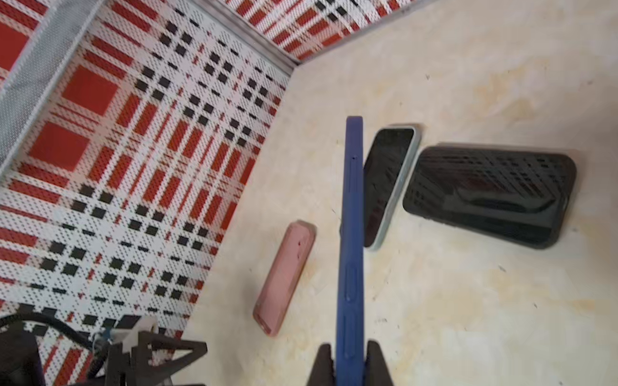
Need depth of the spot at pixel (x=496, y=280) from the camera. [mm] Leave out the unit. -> 245
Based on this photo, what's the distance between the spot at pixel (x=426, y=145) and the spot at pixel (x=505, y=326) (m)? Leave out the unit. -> 0.196
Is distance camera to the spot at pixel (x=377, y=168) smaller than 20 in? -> yes
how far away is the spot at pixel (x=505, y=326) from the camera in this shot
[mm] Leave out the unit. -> 229
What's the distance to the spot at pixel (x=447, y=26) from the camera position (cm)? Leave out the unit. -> 40.7
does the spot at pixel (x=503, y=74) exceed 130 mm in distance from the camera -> yes
